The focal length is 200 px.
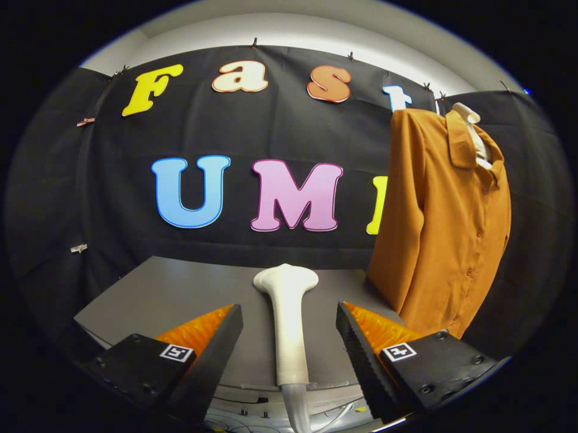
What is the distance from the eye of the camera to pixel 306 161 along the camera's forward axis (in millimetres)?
737

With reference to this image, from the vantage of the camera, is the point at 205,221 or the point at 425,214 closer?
the point at 425,214

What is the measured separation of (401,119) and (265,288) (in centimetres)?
40.8

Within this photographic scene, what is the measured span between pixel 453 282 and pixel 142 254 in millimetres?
1078

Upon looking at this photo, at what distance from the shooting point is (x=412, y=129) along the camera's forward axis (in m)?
0.245

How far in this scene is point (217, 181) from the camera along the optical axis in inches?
27.34

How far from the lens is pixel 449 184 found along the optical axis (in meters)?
0.242

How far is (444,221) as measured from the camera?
25.0 centimetres

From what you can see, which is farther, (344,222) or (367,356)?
(344,222)

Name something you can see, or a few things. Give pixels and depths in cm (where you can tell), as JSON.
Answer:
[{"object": "garment steamer", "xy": [288, 325], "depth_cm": 21.4}, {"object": "grey table", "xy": [167, 294], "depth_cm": 28.3}, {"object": "shirt", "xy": [444, 228], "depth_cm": 25.1}, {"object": "white hanger", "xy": [471, 120]}]

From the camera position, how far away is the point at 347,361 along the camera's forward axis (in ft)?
0.567

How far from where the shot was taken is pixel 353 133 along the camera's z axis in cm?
75.2

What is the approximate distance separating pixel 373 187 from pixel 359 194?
0.083 meters

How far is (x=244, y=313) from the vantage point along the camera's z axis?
27.1 centimetres

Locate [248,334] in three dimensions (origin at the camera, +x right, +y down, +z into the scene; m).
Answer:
(-0.058, 0.189, 0.227)

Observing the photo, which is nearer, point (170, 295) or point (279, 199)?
point (170, 295)

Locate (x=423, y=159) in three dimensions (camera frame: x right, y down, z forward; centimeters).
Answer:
(20.6, -10.5, 24.1)

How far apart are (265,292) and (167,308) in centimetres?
17.9
